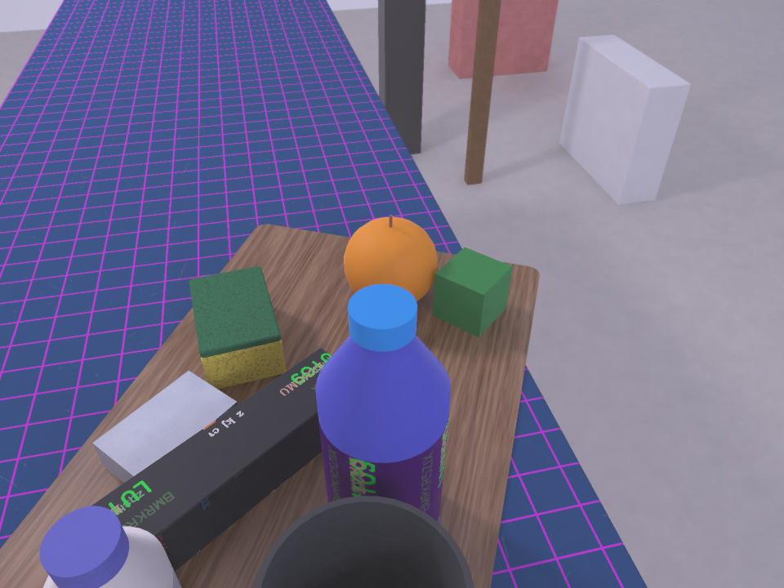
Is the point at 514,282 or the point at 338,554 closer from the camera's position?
the point at 338,554

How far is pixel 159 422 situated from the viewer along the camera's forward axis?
0.403 m

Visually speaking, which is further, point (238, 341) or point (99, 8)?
point (99, 8)

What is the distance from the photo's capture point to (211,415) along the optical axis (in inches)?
16.04

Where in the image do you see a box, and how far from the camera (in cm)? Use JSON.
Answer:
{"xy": [225, 465], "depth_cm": 35.9}

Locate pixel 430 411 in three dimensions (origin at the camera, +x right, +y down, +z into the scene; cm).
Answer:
(1.8, 5.3, 28.7)

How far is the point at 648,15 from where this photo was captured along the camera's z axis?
4340mm

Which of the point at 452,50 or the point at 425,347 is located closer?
the point at 425,347

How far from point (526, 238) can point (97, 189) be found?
178.1 cm

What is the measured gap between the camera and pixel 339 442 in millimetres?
292

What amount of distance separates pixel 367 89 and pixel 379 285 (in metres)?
0.671

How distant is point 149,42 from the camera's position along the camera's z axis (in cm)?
104.4

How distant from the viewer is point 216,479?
1.156 feet

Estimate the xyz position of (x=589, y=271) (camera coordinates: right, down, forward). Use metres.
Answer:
(0.661, -0.075, 2.116)

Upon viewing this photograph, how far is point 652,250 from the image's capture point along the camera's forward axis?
2.211 metres

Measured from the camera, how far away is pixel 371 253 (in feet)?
1.580

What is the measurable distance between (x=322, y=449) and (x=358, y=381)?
0.060 metres

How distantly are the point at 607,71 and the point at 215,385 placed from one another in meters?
2.326
